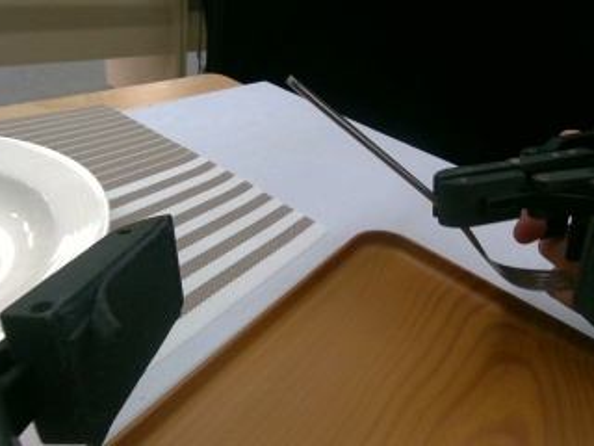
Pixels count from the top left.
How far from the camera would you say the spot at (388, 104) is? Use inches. 43.7 inches
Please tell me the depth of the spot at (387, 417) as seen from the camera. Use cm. 20.6 centimeters
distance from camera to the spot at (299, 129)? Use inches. 19.5 inches
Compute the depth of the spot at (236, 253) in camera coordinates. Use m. 0.296 meters
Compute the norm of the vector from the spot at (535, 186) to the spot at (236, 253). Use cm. 19.8 centimeters
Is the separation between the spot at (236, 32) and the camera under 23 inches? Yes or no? no
